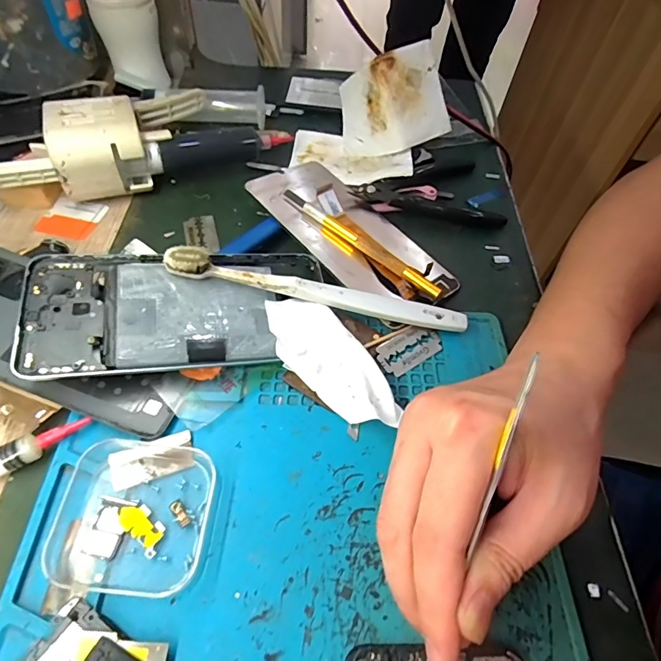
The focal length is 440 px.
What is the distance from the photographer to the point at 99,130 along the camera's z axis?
0.30 metres

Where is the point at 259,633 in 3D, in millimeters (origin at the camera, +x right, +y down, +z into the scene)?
(-30, 128, 187)

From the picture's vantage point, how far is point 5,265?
0.28 m

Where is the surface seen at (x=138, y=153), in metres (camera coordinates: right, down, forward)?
(-0.134, -0.124, 0.309)

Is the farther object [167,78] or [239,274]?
[167,78]

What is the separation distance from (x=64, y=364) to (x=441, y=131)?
0.34 m

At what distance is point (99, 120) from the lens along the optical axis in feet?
0.99

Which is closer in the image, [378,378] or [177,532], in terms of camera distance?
[177,532]

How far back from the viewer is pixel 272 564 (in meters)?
0.20

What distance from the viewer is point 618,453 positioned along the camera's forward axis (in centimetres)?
107.9

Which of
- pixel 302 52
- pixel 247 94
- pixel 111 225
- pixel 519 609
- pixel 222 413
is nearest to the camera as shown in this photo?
pixel 519 609

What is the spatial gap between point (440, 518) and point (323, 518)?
0.241 ft

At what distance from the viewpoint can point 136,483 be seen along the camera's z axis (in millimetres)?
215

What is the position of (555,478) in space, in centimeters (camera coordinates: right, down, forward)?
(8.7, 5.7, 17.0)

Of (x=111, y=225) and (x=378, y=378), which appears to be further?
(x=111, y=225)

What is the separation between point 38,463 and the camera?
0.22m

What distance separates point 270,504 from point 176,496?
4.6cm

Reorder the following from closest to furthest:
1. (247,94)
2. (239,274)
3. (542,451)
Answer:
(542,451) < (239,274) < (247,94)

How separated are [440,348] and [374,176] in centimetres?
15.5

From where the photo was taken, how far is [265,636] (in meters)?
0.19

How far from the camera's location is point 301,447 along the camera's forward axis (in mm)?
234

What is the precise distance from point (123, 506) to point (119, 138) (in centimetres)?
23.9

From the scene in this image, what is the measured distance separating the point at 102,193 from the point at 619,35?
0.82 meters
